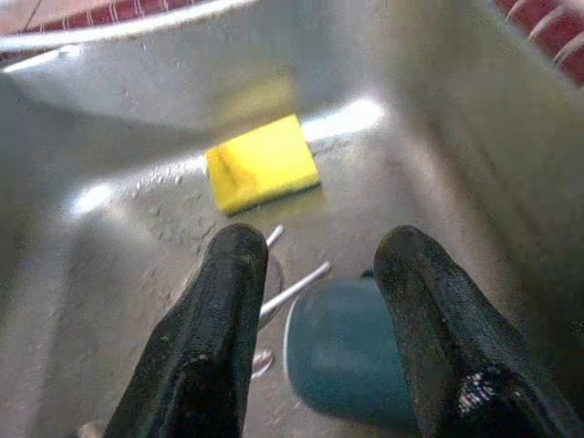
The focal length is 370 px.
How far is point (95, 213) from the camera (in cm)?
34.3
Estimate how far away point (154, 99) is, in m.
0.282
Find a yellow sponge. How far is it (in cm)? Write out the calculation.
Pixel: (262, 164)
Opposite edges: (209, 182), (309, 148)
Size in the image = √((309 - 209)² + (182 - 148)²) = 106 px
True size ≈ 9.0 cm
Distance from the camera = focal length · true size / size in the image = 370 · 9.0 / 106 = 31.4 cm
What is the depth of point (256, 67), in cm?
27.2
